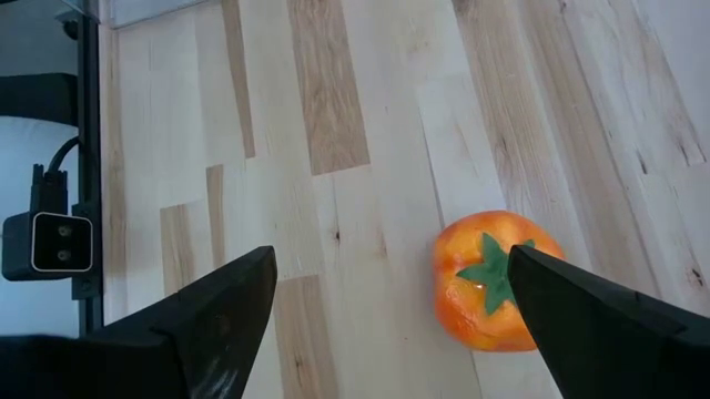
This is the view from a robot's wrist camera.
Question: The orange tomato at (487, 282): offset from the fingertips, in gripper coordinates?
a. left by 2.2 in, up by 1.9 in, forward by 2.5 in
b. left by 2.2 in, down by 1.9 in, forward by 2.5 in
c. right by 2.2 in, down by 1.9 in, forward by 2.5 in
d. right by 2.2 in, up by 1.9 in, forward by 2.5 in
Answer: c

